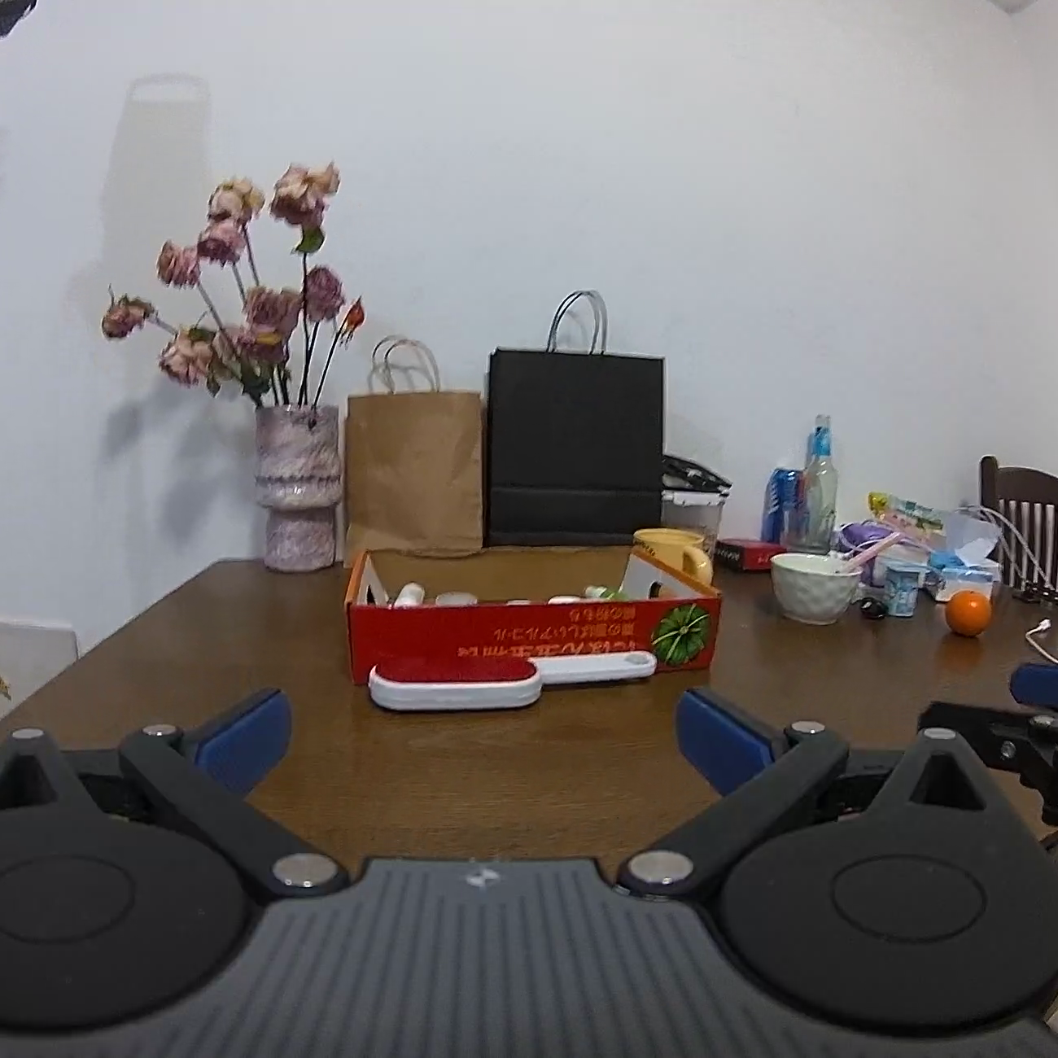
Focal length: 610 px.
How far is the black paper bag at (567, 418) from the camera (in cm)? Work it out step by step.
True size ≈ 25.8 cm
Endpoints: (487, 418), (663, 418)
Size in pixels = 663 − 487 = 176 px
Distance = focal length × true size ÷ size in pixels = 610 × 25.8 ÷ 176 = 89.4 cm
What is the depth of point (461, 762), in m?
0.381
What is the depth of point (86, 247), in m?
0.838
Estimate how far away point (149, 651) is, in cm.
53.0
